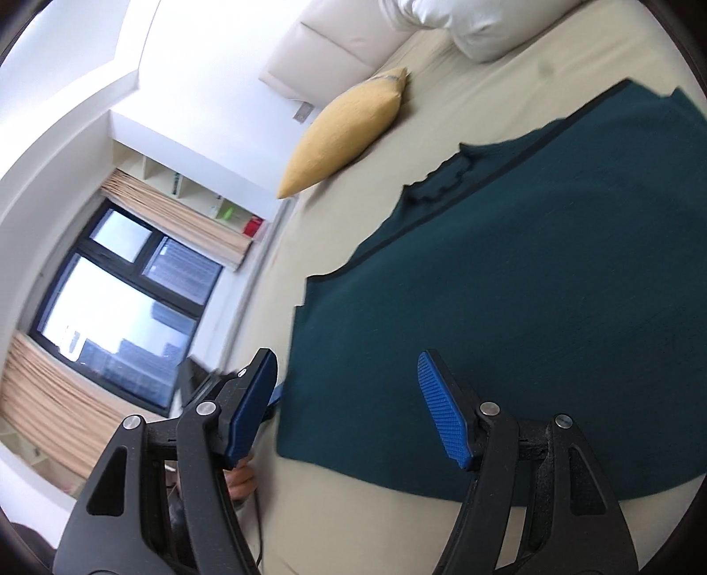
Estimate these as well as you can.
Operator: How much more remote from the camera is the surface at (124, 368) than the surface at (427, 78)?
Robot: 1343 mm.
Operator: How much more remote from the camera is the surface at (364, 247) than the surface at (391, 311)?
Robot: 97 mm.
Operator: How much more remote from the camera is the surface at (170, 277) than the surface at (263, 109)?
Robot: 539 mm.
